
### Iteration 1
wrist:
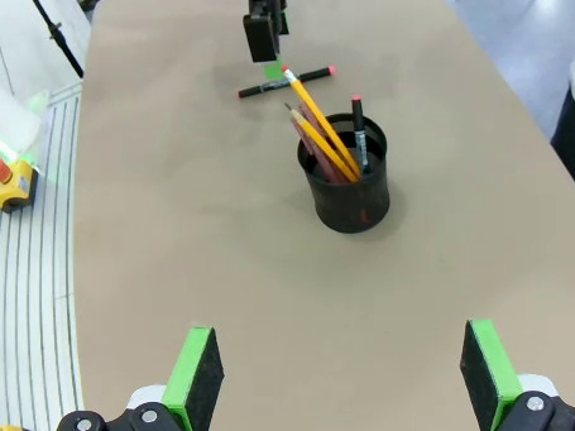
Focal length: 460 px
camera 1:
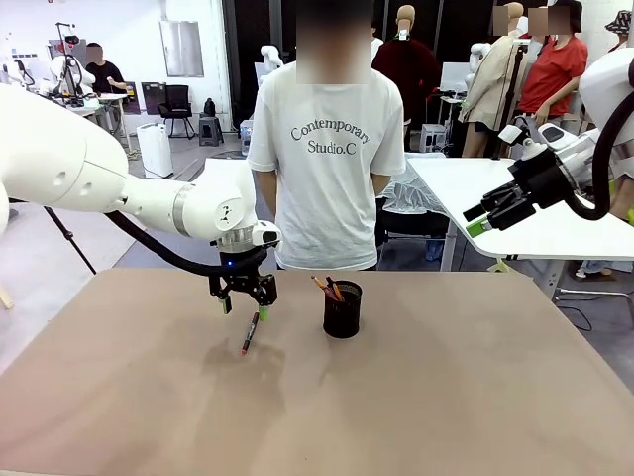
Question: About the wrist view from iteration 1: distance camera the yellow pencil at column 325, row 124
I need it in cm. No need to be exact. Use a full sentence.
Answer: From where the picture was taken, the yellow pencil at column 325, row 124 is about 43 centimeters away.


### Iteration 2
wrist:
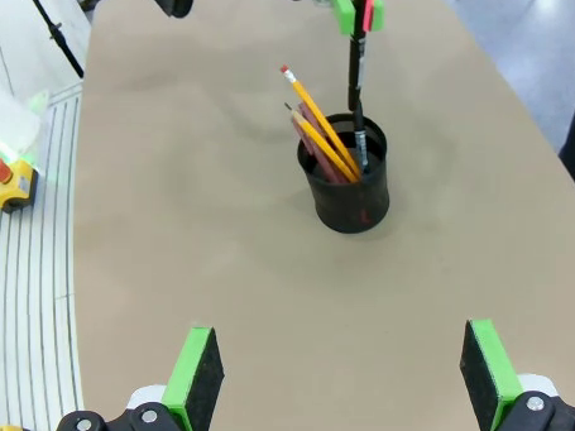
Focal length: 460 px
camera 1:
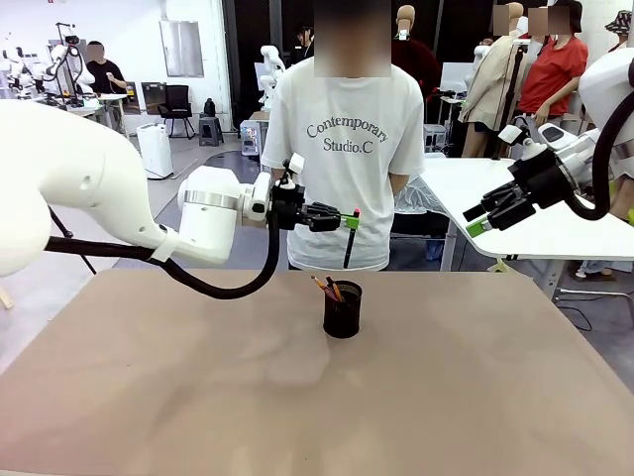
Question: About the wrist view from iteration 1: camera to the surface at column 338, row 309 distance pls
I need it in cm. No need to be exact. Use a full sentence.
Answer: The surface at column 338, row 309 has a depth from the camera of 44 centimeters.


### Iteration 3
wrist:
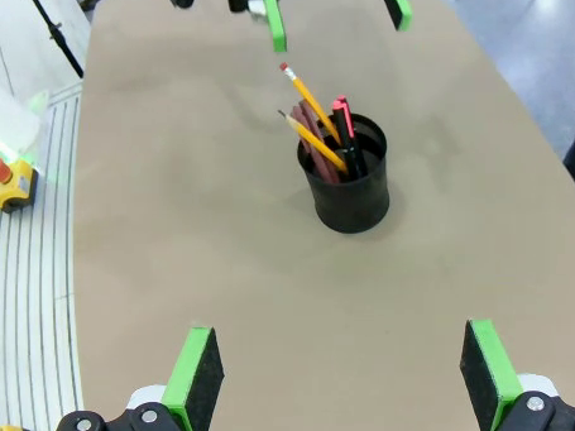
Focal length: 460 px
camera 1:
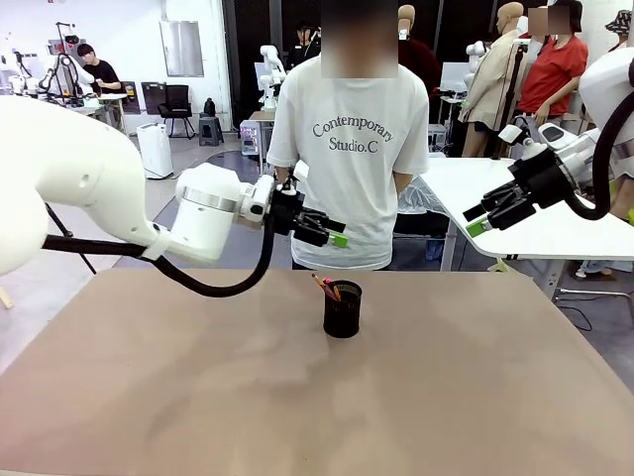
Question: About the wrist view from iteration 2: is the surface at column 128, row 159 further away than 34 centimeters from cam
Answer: yes

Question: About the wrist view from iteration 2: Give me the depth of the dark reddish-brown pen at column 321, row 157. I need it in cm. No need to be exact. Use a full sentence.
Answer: The picture puts the dark reddish-brown pen at column 321, row 157 at a depth of 43 centimeters.

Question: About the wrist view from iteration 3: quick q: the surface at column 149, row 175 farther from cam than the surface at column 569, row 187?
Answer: yes

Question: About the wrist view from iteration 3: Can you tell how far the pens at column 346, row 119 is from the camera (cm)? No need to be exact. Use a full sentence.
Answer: The depth of the pens at column 346, row 119 is 42 centimeters.

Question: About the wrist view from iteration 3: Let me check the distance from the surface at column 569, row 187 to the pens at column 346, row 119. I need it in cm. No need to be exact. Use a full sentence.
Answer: In the real scene, the surface at column 569, row 187 and the pens at column 346, row 119 are separated by 27 centimeters, point to point.

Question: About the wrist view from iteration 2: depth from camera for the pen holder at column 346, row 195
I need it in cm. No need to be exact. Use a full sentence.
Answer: The depth of the pen holder at column 346, row 195 is 41 centimeters.

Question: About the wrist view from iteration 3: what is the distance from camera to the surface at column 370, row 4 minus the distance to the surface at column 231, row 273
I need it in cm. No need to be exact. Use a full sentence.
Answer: Along the viewing axis, the surface at column 370, row 4 lies beyond the surface at column 231, row 273 by 17 centimeters.

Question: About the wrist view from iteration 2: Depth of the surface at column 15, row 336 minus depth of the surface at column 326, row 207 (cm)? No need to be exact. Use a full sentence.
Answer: From the viewpoint, the surface at column 15, row 336 is farther than the surface at column 326, row 207 by approximately 22 centimeters.

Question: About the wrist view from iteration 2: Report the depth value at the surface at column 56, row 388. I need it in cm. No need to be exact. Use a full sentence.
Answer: The estimated depth of the surface at column 56, row 388 from the camera is 61 centimeters.

